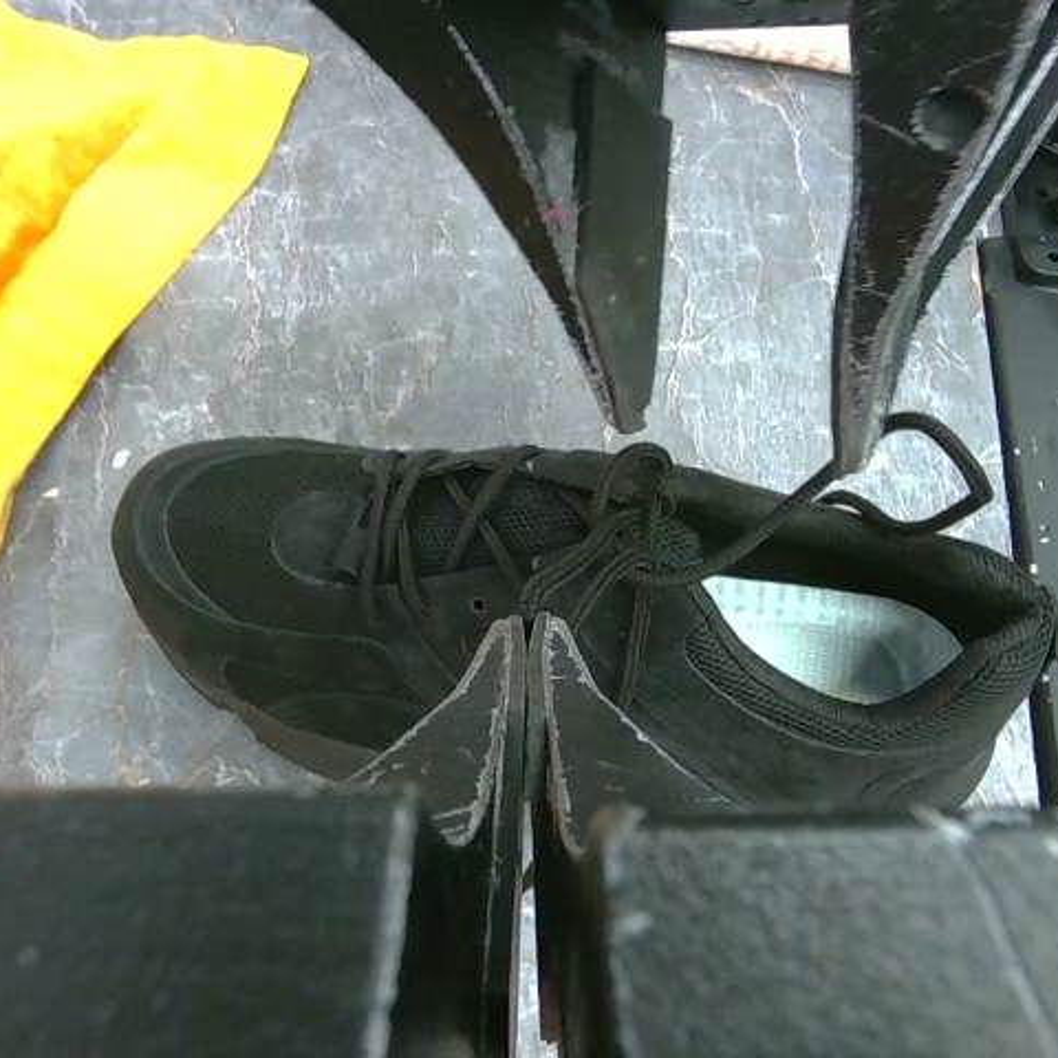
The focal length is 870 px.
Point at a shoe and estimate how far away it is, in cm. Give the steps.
Position in the image: (322, 585)
Opposite edges: (137, 610), (1056, 610)
Apparent span = 1056 - 137 = 919 px
True span ≈ 25.1 cm
Depth = focal length × true span / apparent span = 870 × 25.1 / 919 = 23.8 cm
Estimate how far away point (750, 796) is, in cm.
23.3
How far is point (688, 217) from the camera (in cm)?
40.1
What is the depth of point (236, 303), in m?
0.362
